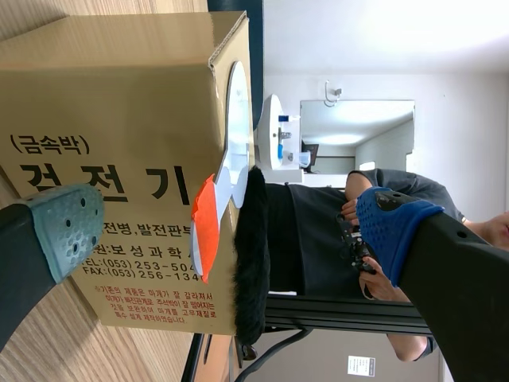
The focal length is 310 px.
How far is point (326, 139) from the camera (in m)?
3.21
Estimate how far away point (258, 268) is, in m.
0.17
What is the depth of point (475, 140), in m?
2.39
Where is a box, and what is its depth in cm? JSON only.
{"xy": [114, 99], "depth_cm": 10.9}
